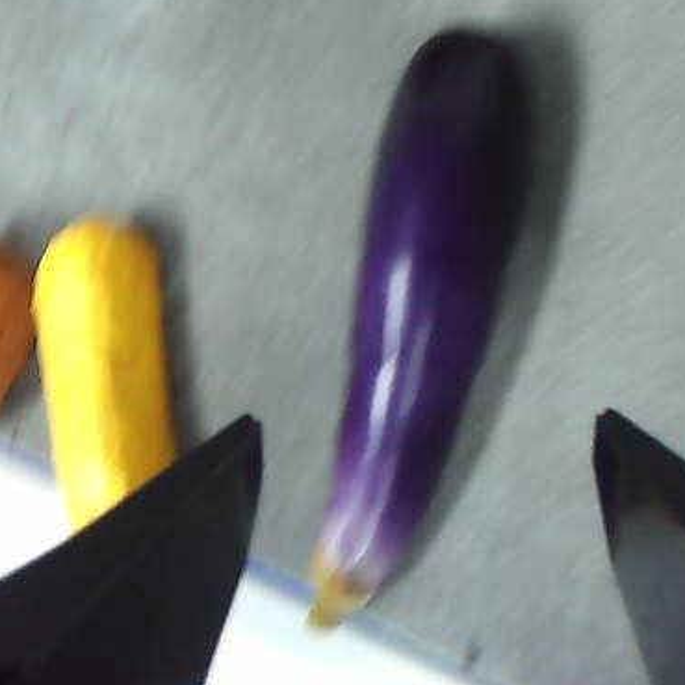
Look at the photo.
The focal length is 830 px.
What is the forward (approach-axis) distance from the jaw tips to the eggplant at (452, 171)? 13.6 centimetres
